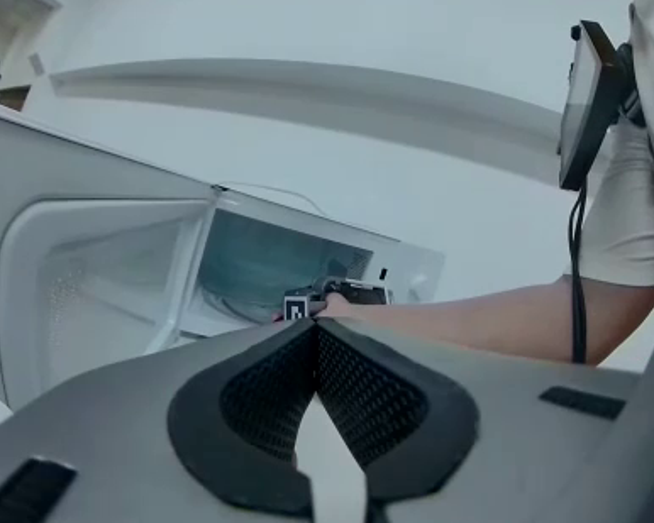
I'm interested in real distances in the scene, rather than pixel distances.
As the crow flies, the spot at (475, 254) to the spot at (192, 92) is 1335 mm.
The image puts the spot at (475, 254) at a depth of 744 mm.
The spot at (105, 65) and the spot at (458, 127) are 1817 mm apart.
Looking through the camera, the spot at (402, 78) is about 601 mm away.
